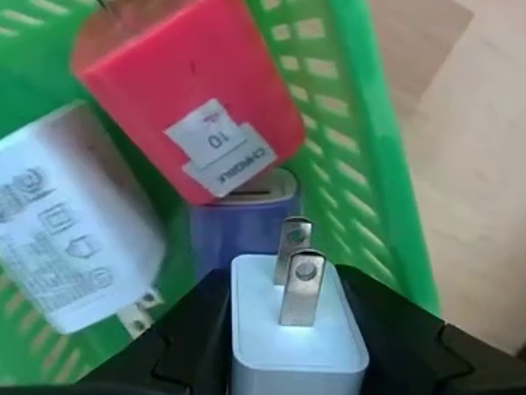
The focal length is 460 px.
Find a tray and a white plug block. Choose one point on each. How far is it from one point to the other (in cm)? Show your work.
Tray: pixel (367, 120), depth ~ 7.9 cm
White plug block: pixel (293, 333), depth ~ 8.0 cm
Difference across the image ~ 3.9 cm
Depth difference = 8.0 - 7.9 = 0.1 cm
Straight-line distance = sqrt(difference across the image**2 + depth difference**2) = sqrt(3.9**2 + 0.1**2) = 3.9 cm
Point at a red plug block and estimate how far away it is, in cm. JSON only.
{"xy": [189, 99], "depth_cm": 8.4}
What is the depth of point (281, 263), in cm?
8.6
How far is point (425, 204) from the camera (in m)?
0.138
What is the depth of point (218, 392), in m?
0.080
